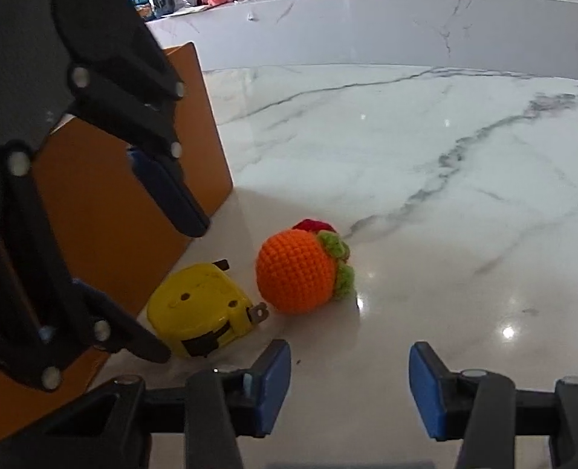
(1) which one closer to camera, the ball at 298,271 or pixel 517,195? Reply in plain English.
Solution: Looking at the ball at 298,271 and pixel 517,195, the camera sits closer to the ball at 298,271.
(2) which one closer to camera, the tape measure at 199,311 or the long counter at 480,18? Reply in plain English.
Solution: Looking at the tape measure at 199,311 and the long counter at 480,18, the camera sits closer to the tape measure.
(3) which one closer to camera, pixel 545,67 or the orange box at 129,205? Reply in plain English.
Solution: Looking at pixel 545,67 and the orange box at 129,205, the camera sits closer to the orange box at 129,205.
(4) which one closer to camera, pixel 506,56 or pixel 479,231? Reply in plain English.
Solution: Looking at pixel 506,56 and pixel 479,231, the camera sits closer to pixel 479,231.
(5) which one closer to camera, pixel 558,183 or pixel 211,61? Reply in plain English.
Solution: Looking at pixel 558,183 and pixel 211,61, the camera sits closer to pixel 558,183.
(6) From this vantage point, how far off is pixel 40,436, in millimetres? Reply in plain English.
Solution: Relative to the camera, pixel 40,436 sits at a depth of 64 mm.
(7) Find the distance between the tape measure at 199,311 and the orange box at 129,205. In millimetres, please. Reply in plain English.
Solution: The real-world distance between the tape measure at 199,311 and the orange box at 129,205 is approximately 74 mm.
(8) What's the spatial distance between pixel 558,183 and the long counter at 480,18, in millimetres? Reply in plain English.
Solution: Taking depth into account, pixel 558,183 and the long counter at 480,18 are 1428 mm apart.
